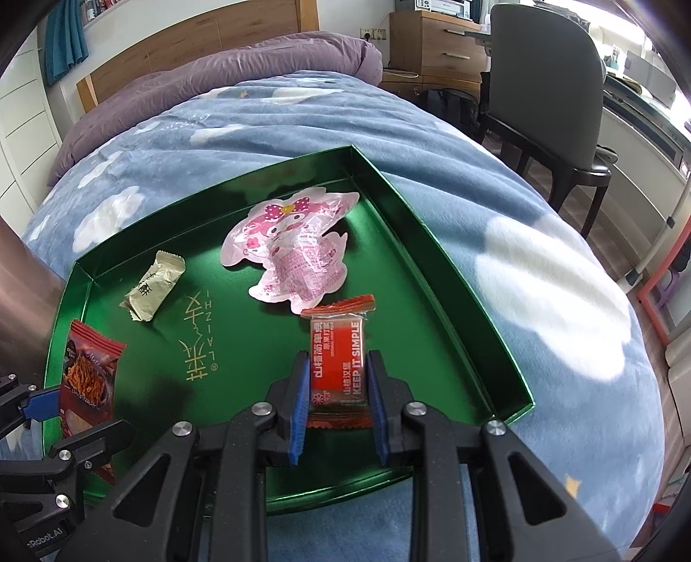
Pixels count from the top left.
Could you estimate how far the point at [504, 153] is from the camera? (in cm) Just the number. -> 109.8
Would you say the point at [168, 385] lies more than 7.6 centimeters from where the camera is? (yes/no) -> yes
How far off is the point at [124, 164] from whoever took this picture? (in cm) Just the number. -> 36.6
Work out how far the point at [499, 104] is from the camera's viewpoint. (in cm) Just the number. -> 57.6
